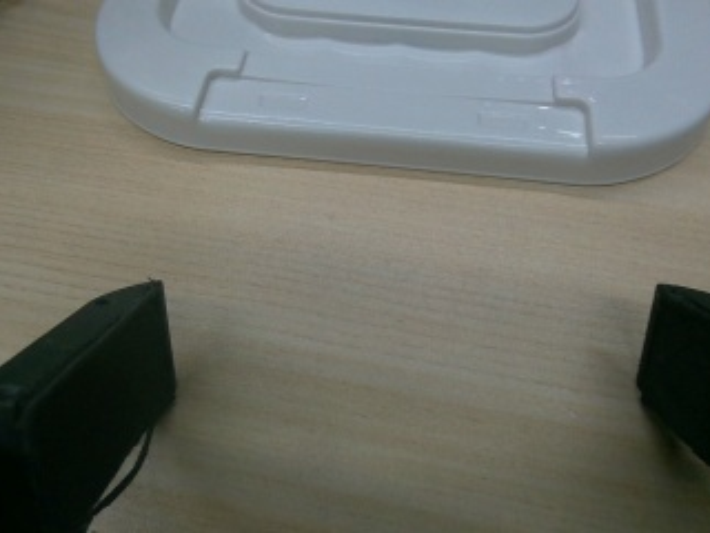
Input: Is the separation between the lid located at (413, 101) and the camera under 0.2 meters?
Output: Yes
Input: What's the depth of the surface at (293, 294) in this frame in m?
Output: 0.110 meters
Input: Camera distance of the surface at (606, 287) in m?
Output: 0.109 meters
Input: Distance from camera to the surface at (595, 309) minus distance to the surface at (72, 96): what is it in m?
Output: -0.032 meters
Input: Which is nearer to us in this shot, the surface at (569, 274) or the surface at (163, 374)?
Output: The surface at (163, 374)
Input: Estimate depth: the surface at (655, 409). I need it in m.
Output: 0.092 meters
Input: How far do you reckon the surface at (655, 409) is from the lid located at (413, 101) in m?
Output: 0.086 meters
